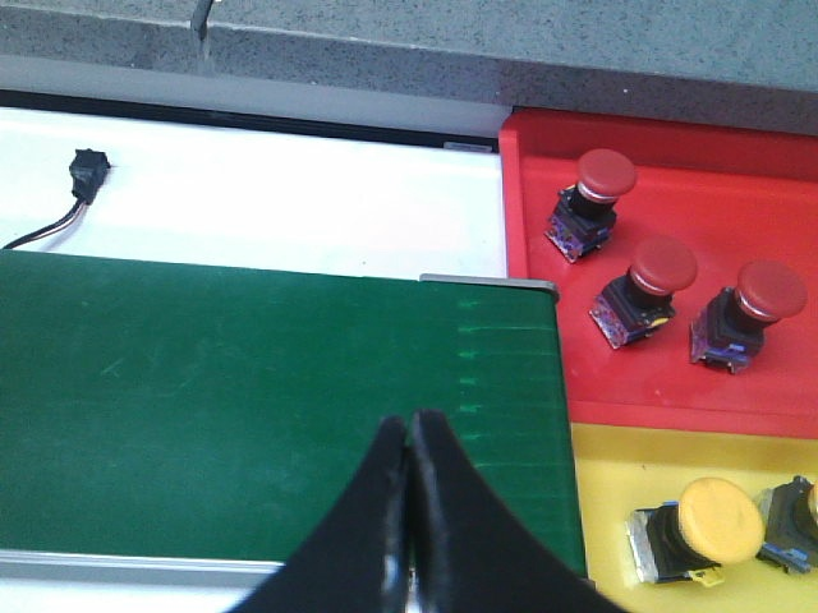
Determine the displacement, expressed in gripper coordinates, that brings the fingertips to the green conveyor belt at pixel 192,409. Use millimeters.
Left 105 mm, down 86 mm, forward 162 mm.
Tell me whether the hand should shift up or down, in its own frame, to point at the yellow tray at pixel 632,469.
Down.
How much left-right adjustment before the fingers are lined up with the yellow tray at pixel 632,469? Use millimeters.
Right 128 mm.
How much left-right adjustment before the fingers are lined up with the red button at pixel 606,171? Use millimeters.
Right 120 mm.
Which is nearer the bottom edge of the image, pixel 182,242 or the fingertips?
The fingertips.
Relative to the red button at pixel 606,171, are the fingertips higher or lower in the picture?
Lower.
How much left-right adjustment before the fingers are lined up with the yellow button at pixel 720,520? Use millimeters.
Right 136 mm.
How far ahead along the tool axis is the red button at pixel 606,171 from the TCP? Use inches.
~11.7 in.
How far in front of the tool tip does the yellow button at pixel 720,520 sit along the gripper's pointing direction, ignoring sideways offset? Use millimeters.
~132 mm.
